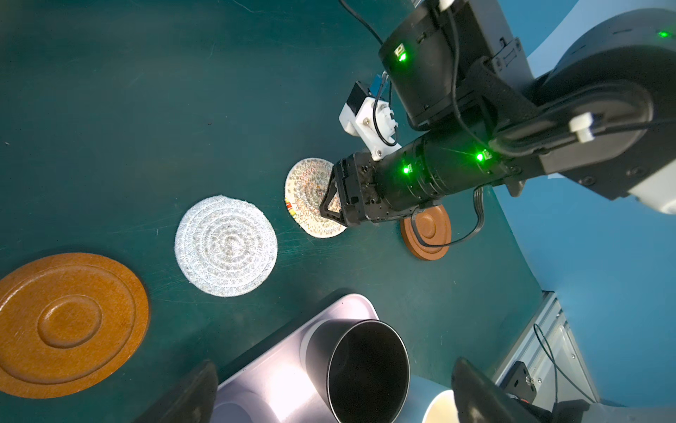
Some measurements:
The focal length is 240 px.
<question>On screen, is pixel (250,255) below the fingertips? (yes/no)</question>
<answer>no</answer>
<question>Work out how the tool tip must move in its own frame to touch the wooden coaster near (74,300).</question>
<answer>left: 22.2 centimetres; down: 5.1 centimetres; forward: 9.9 centimetres</answer>
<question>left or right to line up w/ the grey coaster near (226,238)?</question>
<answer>left</answer>
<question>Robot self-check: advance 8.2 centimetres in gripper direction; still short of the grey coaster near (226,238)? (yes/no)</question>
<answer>yes</answer>
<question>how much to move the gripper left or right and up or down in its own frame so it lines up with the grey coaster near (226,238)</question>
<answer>left: 11.6 centimetres; down: 3.7 centimetres</answer>
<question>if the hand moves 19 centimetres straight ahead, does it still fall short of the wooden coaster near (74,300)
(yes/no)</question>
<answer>no</answer>
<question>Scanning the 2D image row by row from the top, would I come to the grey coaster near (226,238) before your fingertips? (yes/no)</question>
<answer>yes</answer>
